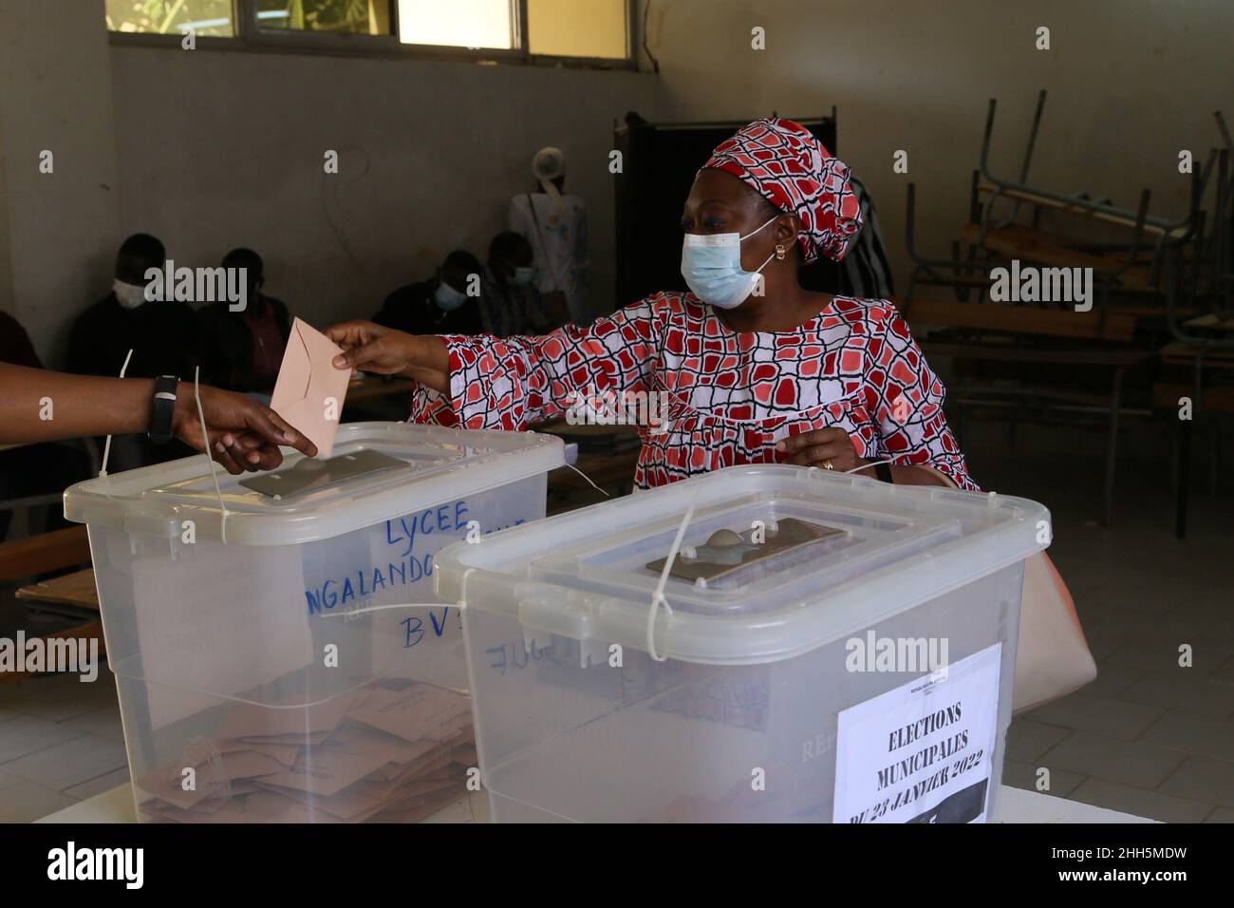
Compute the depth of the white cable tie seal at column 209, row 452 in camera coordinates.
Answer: 209.6 cm
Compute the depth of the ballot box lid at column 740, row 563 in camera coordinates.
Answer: 177.6 cm
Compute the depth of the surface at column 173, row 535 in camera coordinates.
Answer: 198.3 cm
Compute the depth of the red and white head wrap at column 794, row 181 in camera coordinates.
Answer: 261.1 cm
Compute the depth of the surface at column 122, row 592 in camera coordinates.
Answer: 205.3 cm
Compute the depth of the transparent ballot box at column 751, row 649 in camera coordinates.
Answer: 162.8 cm
